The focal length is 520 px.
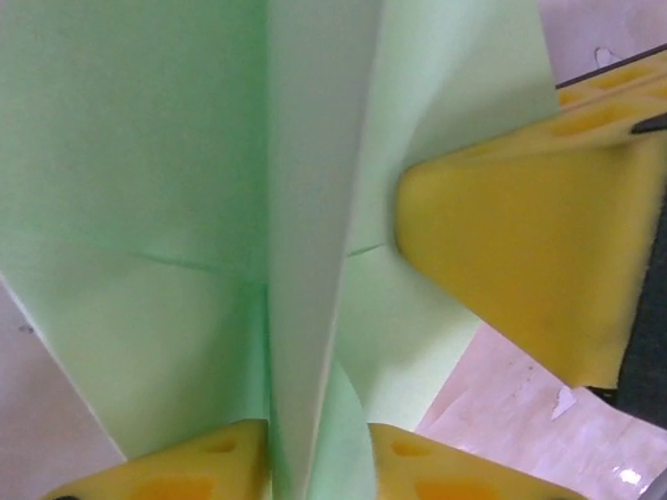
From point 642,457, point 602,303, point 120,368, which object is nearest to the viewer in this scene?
point 602,303

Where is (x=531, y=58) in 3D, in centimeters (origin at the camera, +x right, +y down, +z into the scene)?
(3.8, -3.7, 10.0)

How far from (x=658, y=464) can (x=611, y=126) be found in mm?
265

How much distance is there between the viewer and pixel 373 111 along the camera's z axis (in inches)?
3.75

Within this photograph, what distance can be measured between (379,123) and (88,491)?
0.075 metres

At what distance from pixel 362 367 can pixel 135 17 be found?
0.075 meters

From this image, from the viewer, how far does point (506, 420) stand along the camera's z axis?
169mm

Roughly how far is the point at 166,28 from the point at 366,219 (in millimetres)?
47

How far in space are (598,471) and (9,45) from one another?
25.3 centimetres

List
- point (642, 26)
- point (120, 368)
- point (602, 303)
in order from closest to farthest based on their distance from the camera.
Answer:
point (602, 303) < point (120, 368) < point (642, 26)

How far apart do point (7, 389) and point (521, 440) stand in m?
0.159

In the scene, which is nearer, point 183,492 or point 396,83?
point 183,492

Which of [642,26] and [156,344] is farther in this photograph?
[642,26]

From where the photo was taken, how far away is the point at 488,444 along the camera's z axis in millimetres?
166

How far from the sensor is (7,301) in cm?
7.6

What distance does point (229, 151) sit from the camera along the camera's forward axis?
8.7 centimetres

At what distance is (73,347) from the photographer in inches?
3.18

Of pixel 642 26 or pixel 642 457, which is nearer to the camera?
pixel 642 26

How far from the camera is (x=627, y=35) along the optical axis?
157 millimetres

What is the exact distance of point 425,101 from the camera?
0.096 m

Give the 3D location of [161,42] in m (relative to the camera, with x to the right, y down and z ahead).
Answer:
(-0.026, -0.032, 0.078)

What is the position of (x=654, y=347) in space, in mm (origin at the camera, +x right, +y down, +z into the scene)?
(39, 12, 64)

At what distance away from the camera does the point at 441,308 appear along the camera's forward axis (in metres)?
0.110
